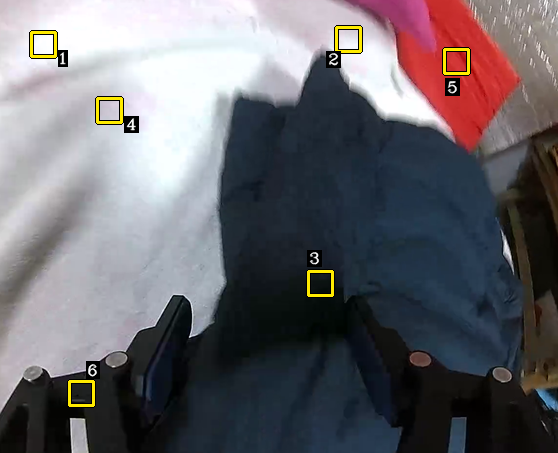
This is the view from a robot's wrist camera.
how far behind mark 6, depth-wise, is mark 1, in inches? 3.0 inches.
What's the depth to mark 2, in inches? Roughly 14.5 inches from the viewpoint.
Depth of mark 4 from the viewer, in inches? It's about 6.0 inches away.
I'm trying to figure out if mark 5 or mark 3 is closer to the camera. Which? Mark 3, it seems.
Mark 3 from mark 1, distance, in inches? My estimate is 9.4 inches.
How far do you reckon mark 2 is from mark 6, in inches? It comes to 18.6 inches.
